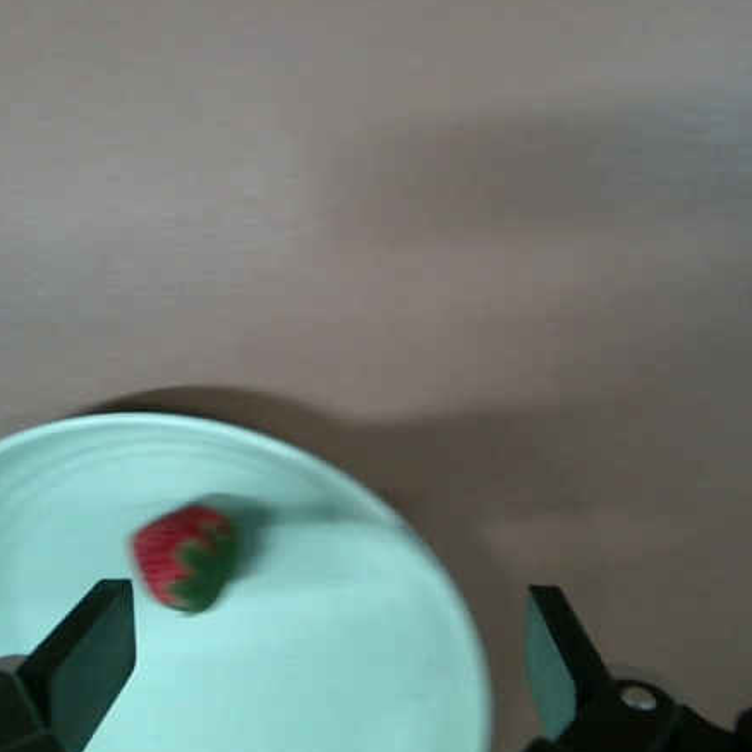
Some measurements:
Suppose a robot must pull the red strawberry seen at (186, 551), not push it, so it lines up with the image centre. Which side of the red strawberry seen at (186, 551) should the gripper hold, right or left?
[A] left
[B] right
[B]
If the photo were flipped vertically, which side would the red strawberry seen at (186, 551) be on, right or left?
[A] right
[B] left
[B]
